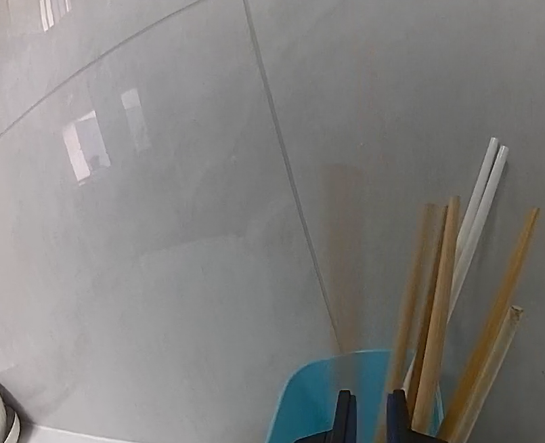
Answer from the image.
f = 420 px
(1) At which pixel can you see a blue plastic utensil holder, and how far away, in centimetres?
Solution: 309,404, 20.5 cm
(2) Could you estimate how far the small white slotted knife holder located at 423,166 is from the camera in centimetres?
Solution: No small white slotted knife holder in this image.
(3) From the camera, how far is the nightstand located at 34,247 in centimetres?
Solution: No nightstand visible.
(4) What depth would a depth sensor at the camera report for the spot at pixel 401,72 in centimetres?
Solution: 18.3 cm.
